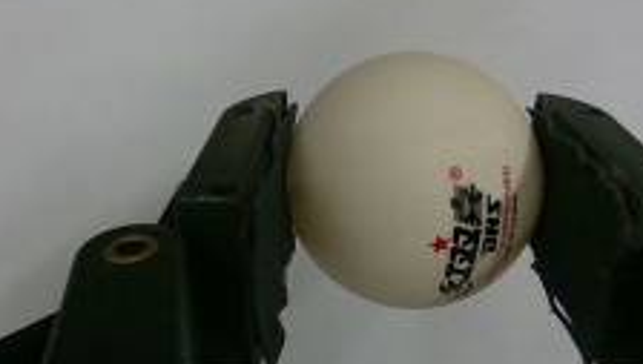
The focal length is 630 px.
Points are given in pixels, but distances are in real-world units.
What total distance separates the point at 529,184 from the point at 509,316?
4.68 inches

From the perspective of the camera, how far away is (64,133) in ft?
0.667

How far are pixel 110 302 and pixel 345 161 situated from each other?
0.031 metres

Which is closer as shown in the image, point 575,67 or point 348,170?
point 348,170

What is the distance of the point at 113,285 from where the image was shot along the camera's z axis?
0.070 meters

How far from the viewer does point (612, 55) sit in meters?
0.215

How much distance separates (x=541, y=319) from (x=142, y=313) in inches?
5.88

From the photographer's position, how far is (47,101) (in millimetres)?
207

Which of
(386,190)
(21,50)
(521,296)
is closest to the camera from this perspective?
(386,190)

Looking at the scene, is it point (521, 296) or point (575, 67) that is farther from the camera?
point (575, 67)

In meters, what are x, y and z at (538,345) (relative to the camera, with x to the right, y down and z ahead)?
(0.064, 0.048, 0.184)

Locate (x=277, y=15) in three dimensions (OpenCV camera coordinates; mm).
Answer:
(-16, -59, 218)

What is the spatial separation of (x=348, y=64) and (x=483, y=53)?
48 millimetres

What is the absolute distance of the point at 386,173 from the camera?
74mm

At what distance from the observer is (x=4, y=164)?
0.656 ft

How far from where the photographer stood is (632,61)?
0.703ft

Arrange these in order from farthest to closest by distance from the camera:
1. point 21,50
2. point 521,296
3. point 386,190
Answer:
1. point 21,50
2. point 521,296
3. point 386,190

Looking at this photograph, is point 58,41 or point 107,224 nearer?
point 107,224

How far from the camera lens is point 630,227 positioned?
6.3 centimetres

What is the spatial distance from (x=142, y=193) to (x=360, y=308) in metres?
0.076

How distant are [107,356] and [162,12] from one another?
18.0cm

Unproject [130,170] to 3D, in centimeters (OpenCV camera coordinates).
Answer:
(-6.0, -0.4, 20.0)

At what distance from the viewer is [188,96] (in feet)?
0.682
